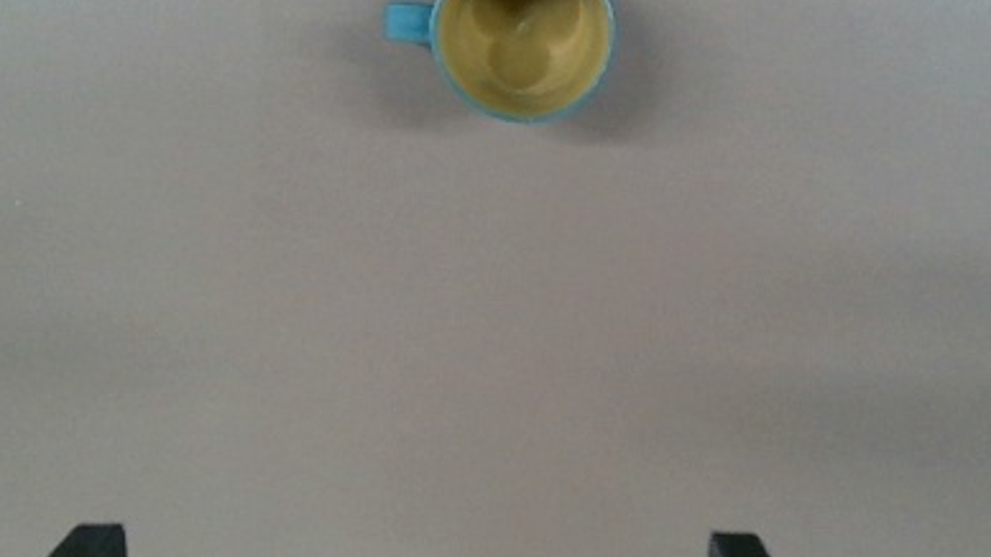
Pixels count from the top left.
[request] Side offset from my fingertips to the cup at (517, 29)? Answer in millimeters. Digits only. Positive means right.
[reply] 28
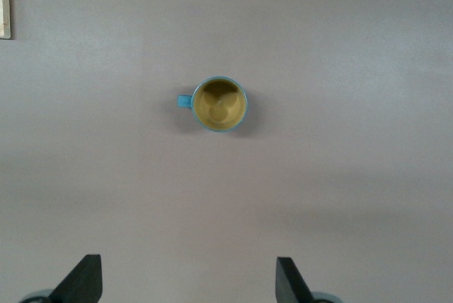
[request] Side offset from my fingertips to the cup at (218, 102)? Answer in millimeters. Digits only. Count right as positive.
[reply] 28
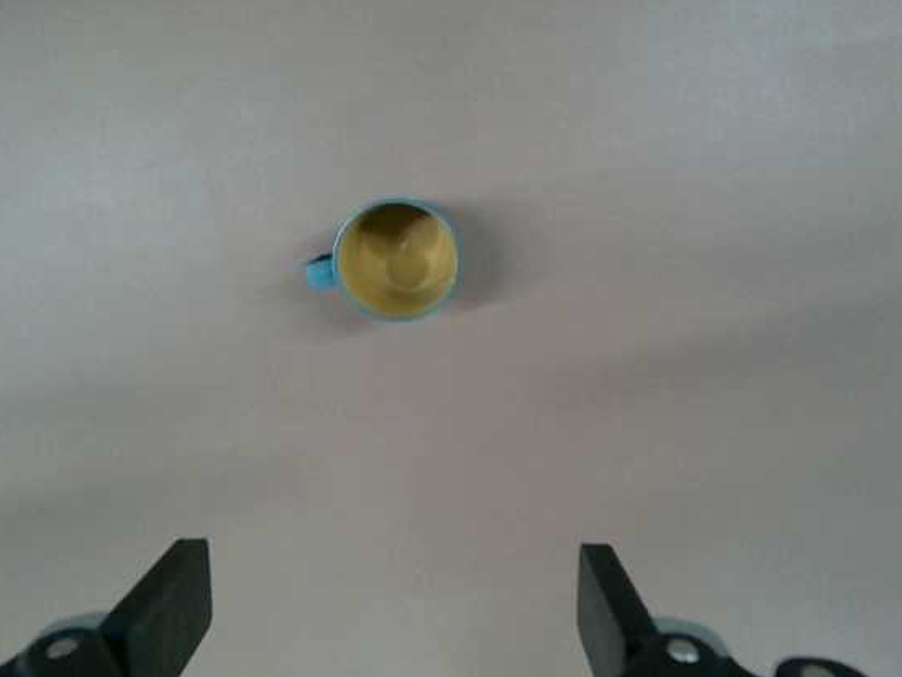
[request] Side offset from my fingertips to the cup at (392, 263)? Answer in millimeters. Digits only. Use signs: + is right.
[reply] -25
